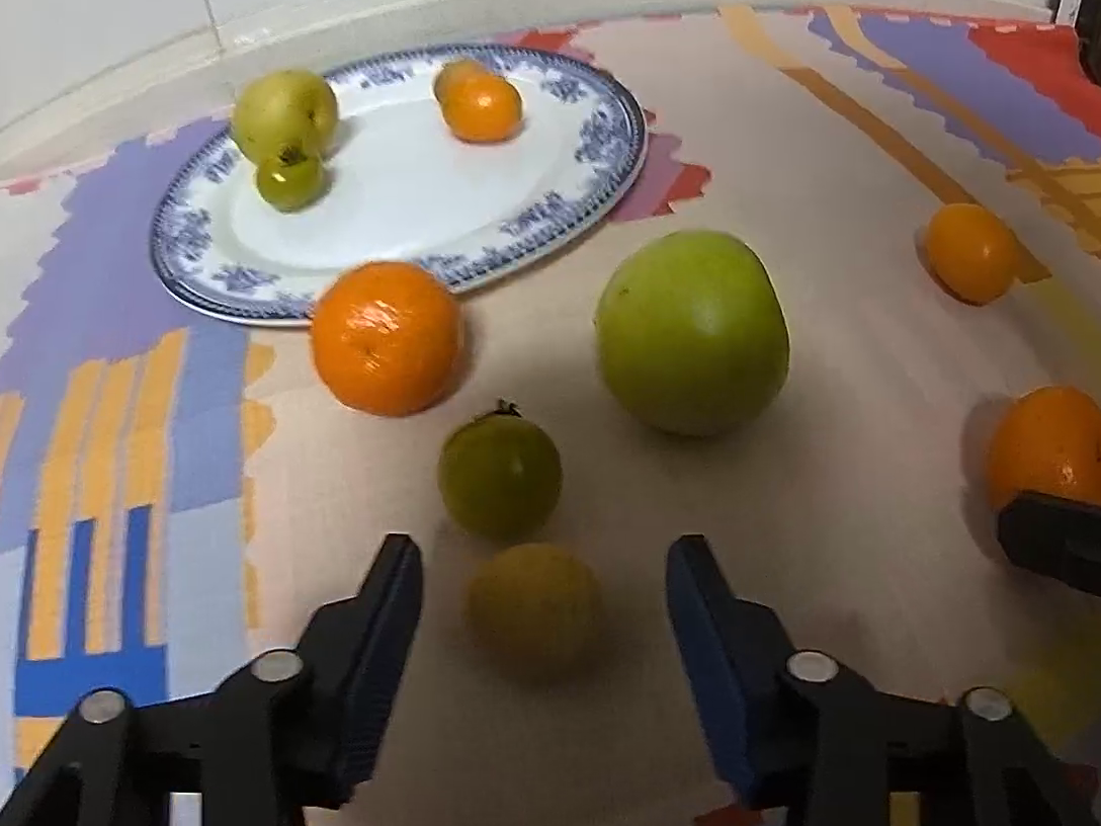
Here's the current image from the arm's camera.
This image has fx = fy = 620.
To grasp the yellow-green fruit at (530,600), the gripper must open about 2.6 centimeters.
Checking the yellow-green fruit at (530,600) against the plate, the one with less depth is the yellow-green fruit.
